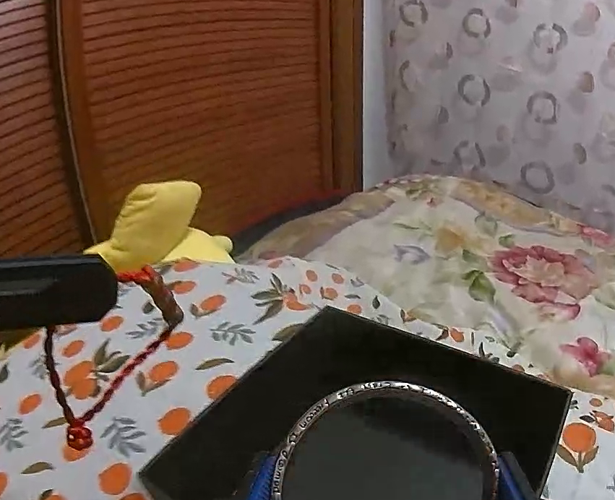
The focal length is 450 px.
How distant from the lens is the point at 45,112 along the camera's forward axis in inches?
27.72

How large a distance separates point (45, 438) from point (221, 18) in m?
0.921

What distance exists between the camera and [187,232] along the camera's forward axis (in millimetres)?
651

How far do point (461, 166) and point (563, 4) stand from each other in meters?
0.938

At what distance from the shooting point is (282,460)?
10.4cm

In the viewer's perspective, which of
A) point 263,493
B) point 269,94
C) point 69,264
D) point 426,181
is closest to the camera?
point 263,493

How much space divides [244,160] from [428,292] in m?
0.539

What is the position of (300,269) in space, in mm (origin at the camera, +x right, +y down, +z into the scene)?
(-10, 29, 649)

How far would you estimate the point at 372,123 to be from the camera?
7.331 ft

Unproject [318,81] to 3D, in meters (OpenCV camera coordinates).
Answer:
(0.014, -0.479, 1.198)

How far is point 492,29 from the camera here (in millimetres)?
1685

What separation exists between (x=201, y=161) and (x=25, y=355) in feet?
2.333

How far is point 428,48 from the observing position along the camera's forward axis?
1914 millimetres

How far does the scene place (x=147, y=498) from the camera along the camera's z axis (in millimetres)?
192

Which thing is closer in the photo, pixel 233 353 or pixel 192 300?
pixel 233 353

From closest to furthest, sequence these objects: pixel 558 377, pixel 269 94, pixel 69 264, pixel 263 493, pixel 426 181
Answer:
pixel 263 493
pixel 69 264
pixel 558 377
pixel 269 94
pixel 426 181

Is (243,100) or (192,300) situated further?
(243,100)

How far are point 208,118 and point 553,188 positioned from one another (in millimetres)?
1517

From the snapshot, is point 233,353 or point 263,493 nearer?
point 263,493

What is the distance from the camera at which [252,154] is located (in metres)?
1.087

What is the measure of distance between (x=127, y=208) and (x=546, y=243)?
3.207 feet

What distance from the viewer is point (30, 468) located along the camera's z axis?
213 mm

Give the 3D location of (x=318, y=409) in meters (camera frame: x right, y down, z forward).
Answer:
(0.002, 0.041, 0.110)
